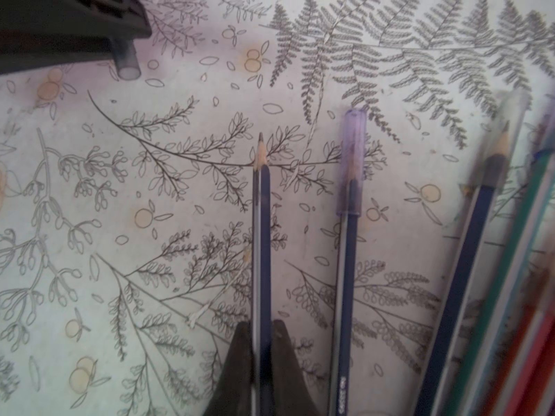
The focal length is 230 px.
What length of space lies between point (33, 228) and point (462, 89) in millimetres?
224

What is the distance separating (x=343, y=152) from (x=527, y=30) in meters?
0.118

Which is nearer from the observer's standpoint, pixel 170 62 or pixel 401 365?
pixel 401 365

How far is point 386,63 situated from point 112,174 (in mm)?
151

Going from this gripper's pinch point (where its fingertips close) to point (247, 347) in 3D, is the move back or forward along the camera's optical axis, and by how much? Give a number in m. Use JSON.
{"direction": "back", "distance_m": 0.017}

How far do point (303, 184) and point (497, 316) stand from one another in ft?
0.291

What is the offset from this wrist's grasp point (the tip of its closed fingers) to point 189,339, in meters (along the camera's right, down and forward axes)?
(-0.031, 0.004, 0.003)

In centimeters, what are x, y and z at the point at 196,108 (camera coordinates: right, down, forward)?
(-4.3, -4.9, 12.0)

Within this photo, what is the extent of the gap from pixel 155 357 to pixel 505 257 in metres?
0.152

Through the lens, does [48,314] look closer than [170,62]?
Yes

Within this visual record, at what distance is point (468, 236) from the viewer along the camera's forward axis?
4.05 inches

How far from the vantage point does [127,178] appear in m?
0.112

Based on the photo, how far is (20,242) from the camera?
0.106 m

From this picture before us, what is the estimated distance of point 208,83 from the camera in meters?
0.123

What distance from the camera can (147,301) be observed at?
10.2 centimetres

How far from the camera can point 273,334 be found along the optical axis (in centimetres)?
8.5

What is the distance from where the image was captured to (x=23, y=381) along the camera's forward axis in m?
0.095

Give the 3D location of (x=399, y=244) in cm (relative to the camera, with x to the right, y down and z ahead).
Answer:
(5.3, 1.5, 10.8)

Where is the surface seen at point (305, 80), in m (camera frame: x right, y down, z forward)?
(0.014, -0.063, 0.123)

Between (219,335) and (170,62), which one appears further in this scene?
(170,62)

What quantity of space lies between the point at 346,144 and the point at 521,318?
95 millimetres

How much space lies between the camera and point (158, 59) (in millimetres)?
125

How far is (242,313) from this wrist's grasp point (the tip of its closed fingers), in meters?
0.012

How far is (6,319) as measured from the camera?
0.326 ft

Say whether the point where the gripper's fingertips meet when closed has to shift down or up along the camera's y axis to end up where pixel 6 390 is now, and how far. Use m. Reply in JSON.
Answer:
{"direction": "down", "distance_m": 0.025}
